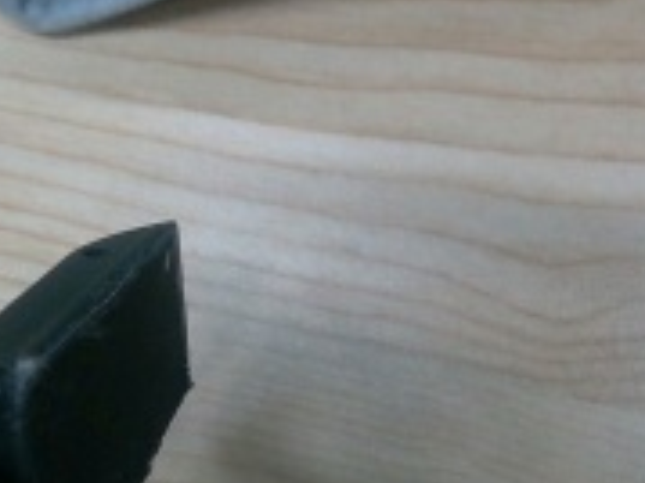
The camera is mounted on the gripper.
viewer distance to pixel (x=398, y=1) - 14 centimeters
pixel (x=340, y=261) distance from viewpoint - 12 centimeters
pixel (x=506, y=156) distance from lens - 12 centimeters
farther from viewpoint pixel (x=12, y=95) vs pixel (x=383, y=203) - pixel (x=12, y=95)
sensor-to-pixel (x=347, y=365) distance - 11 centimeters
camera depth of pixel (x=434, y=326) - 11 centimeters
